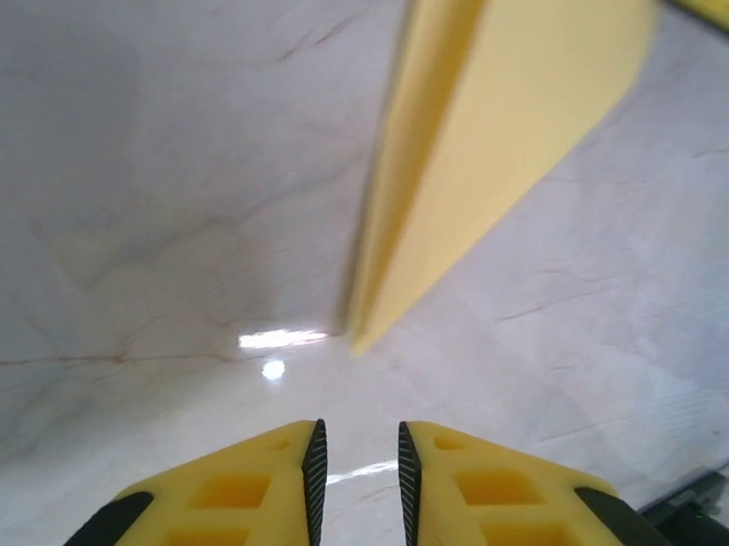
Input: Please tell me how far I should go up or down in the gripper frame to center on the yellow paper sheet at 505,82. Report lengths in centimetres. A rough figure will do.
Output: up: 7 centimetres
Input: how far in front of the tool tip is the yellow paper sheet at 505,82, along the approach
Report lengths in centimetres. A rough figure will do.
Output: around 7 centimetres
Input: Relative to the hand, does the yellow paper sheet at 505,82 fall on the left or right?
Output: right
